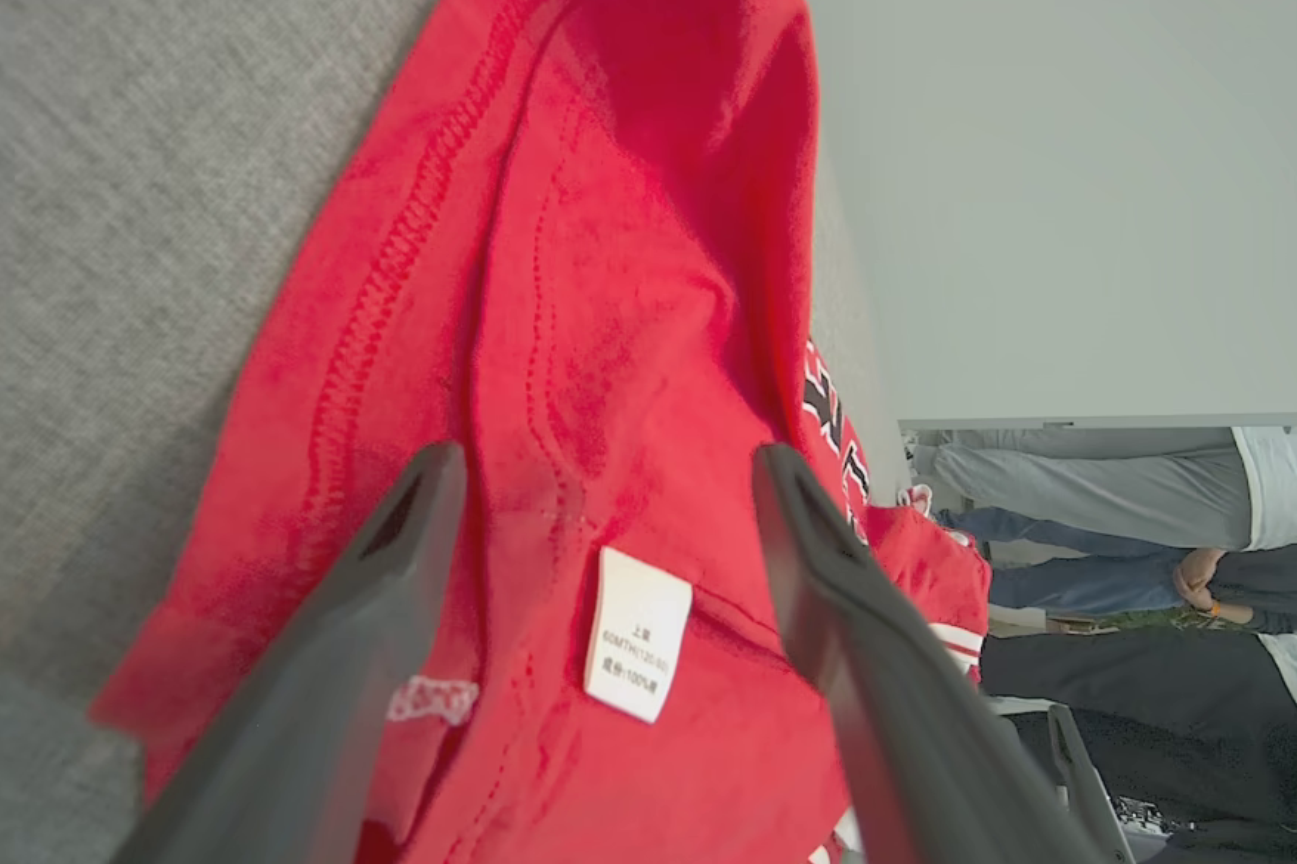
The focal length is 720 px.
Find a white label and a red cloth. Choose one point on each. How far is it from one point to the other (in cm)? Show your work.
White label: at (644, 595), depth ≈ 14.8 cm
Red cloth: at (545, 304), depth ≈ 13.1 cm
Offset across the image ≈ 6.0 cm
Depth offset = 14.8 − 13.1 = 1.7 cm
Total distance = √(offset across the image² + depth offset²) = √(6.0² + 1.7²) = 6.2 cm
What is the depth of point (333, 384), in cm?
9.8
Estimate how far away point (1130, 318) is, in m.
0.71
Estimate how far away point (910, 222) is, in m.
0.74
